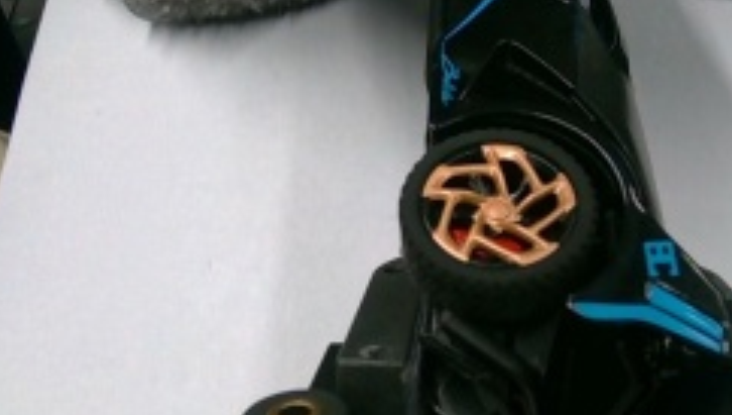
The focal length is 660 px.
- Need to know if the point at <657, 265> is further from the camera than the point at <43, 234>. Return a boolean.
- False
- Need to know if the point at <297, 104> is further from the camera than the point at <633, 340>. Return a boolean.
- True
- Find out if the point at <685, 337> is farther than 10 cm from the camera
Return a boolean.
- False
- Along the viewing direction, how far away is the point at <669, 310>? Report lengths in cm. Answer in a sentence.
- Its depth is about 7.0 cm.
